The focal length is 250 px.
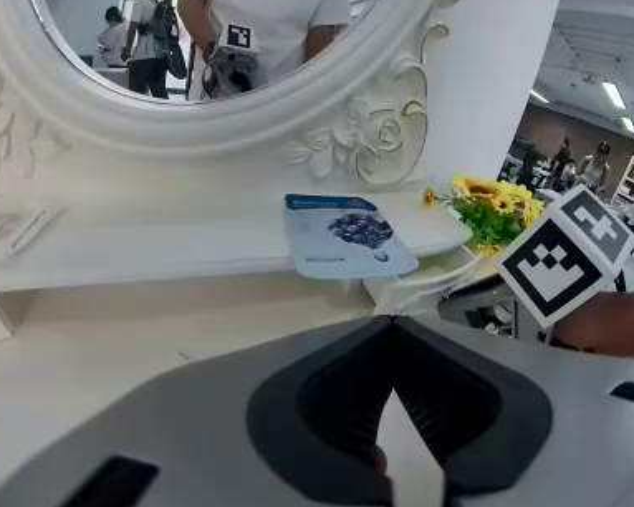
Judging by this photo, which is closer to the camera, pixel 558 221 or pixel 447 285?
pixel 558 221

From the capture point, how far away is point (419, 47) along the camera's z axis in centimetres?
22.2

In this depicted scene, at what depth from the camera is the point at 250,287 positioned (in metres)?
0.313

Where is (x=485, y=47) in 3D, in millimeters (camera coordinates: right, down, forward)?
(259, -334, 249)

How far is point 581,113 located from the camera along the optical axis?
7.398ft

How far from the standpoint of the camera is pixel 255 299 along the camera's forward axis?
0.304 m

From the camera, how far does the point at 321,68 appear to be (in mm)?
219

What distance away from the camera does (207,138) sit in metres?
0.234

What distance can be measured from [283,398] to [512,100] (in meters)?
0.621

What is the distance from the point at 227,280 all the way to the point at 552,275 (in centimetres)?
31.9

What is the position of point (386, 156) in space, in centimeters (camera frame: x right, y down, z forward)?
(9.1, -13.2, 31.4)

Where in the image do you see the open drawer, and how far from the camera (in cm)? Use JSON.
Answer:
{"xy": [427, 284], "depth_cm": 25.8}

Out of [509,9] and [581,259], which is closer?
[581,259]

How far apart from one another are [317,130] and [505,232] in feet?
0.969

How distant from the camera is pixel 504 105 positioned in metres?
0.352

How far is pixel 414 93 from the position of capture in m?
0.267

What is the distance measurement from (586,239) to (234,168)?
0.323 metres
